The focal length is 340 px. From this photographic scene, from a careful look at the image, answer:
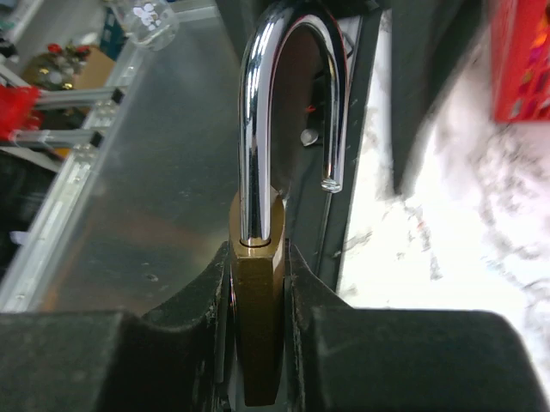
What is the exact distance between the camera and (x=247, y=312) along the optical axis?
0.337ft

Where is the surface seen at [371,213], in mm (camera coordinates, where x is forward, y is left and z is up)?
(460, -129, -7)

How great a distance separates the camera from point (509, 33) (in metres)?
0.325

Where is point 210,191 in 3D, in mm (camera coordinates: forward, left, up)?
(564, 111, 27)

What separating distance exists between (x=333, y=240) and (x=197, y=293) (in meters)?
0.388

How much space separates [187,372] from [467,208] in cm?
44.2

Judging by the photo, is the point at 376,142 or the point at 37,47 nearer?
the point at 376,142

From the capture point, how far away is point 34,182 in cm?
84.4

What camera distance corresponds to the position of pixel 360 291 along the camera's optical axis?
1.388ft

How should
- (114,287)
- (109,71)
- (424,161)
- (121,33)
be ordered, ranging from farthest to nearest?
(121,33) → (109,71) → (114,287) → (424,161)

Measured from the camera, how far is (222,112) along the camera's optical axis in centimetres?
63.4

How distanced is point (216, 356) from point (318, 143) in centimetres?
47.0

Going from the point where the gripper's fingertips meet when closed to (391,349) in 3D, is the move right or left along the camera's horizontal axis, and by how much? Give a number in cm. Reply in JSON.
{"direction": "right", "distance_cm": 1.7}

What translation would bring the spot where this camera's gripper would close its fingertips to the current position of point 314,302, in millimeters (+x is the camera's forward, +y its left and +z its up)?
(-65, -15, -4)

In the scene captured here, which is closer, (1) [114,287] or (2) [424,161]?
(2) [424,161]

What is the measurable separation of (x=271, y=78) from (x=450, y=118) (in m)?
0.470

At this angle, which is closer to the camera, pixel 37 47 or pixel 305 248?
pixel 305 248

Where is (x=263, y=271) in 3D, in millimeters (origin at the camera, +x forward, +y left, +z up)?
(100, 4, -19)

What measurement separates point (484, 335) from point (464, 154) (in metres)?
0.486

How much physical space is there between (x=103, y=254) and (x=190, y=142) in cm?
25.1

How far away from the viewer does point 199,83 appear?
691 mm

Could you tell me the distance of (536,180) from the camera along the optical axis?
16.06 inches

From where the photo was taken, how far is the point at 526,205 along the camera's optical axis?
40.1 cm

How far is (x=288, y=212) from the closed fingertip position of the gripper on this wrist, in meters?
0.353

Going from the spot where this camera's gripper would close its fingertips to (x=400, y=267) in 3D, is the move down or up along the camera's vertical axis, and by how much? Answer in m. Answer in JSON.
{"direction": "down", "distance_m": 0.055}

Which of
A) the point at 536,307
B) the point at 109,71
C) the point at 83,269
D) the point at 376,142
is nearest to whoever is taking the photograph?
the point at 536,307

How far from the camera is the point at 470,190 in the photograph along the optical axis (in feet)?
1.406
